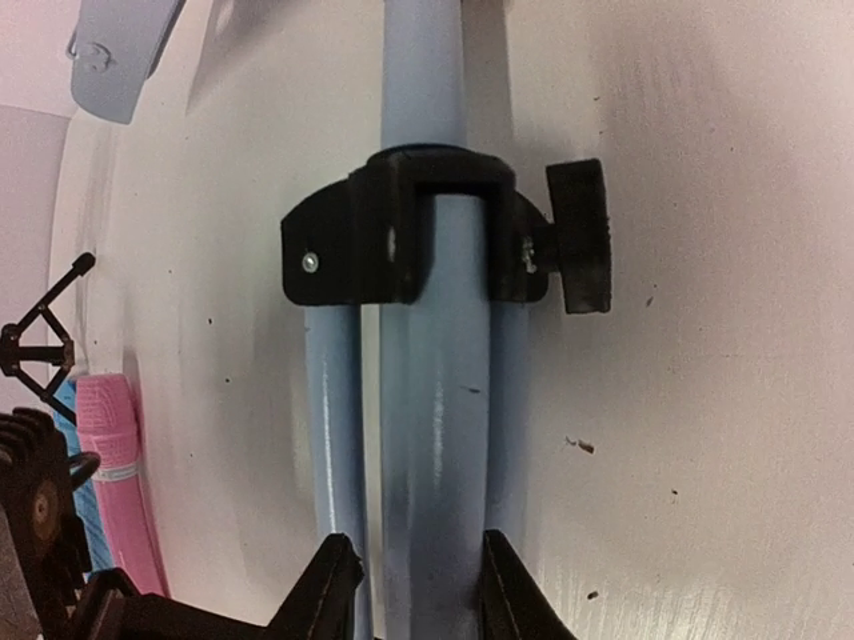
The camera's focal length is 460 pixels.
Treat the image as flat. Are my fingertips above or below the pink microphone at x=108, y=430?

The fingertips appear below the pink microphone at x=108, y=430 in the image.

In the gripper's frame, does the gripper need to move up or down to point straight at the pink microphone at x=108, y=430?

Go down.

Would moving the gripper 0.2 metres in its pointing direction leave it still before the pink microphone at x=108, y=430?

Nope.

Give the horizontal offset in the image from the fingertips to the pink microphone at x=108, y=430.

20 centimetres to the left, more or less.

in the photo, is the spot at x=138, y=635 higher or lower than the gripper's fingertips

In the photo, the spot at x=138, y=635 appears lower than the gripper's fingertips.

